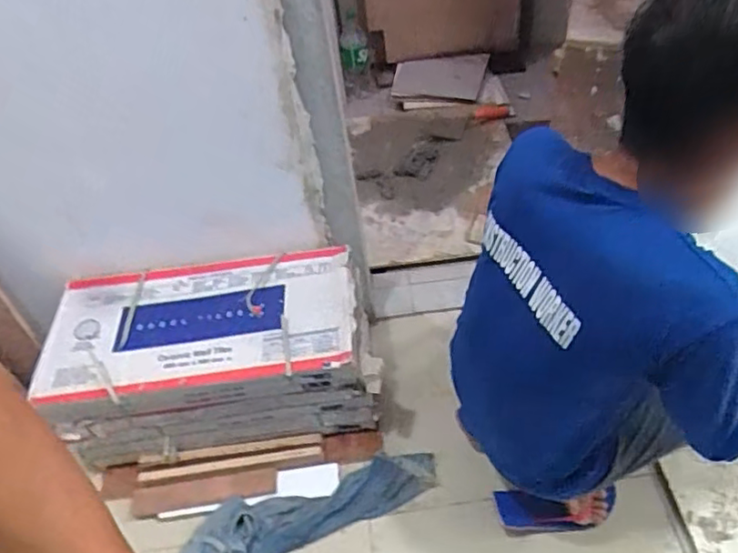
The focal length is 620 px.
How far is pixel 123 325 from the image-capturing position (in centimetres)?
129.8

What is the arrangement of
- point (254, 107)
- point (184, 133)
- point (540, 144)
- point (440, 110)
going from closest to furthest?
1. point (540, 144)
2. point (254, 107)
3. point (184, 133)
4. point (440, 110)

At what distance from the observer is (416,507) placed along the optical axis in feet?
4.212

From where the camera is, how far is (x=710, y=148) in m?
0.738

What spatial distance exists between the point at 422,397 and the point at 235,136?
2.432ft

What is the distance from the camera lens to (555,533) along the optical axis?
3.914 feet

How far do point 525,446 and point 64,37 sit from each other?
1.098 metres

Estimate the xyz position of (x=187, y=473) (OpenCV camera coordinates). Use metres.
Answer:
(-0.382, 0.417, 1.351)

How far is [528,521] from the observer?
1206 mm

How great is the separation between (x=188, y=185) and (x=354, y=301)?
439 mm

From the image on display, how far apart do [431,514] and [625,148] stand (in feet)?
2.878

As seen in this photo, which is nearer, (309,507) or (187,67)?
(187,67)

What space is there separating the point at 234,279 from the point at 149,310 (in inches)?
6.97

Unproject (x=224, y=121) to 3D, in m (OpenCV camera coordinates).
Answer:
(-0.271, -0.293, 1.199)

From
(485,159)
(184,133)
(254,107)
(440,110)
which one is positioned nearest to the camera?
(254,107)

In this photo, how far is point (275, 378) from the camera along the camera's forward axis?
3.886 feet

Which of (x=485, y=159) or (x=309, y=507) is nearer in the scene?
(x=309, y=507)

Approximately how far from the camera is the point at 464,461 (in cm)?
131.4

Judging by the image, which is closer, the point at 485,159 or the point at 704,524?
the point at 704,524

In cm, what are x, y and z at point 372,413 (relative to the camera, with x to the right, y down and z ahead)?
(0.9, 29.1, 132.7)

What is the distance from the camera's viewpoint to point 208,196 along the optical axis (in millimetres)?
1359

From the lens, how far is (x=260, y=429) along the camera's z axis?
4.353ft

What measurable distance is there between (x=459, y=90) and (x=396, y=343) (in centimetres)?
88.7
